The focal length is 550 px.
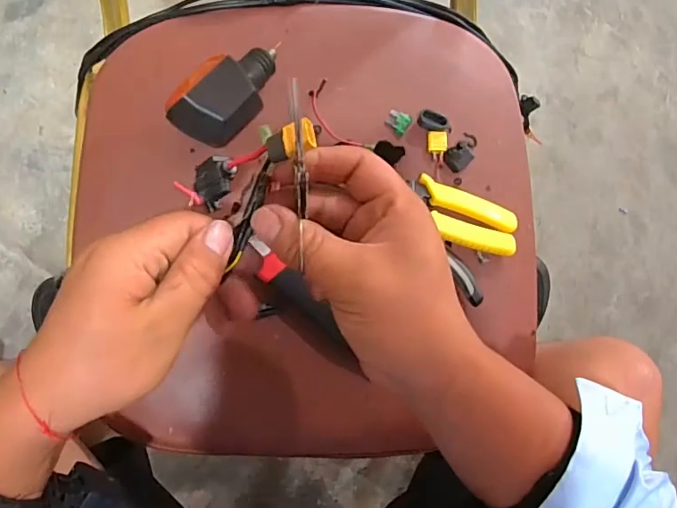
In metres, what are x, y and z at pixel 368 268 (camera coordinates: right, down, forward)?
(0.014, 0.007, 0.260)

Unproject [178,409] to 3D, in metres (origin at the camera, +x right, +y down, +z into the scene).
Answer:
(-0.116, 0.122, 0.396)

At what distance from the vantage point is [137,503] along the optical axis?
0.409m

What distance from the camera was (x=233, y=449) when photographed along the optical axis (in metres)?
0.409

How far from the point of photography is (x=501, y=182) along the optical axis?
44.6 cm

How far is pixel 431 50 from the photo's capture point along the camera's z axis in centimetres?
46.5

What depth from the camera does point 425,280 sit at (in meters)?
0.263

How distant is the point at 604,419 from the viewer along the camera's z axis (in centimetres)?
28.7

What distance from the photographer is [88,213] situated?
407mm

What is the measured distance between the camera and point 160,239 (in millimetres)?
249

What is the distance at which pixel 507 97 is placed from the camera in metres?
0.463
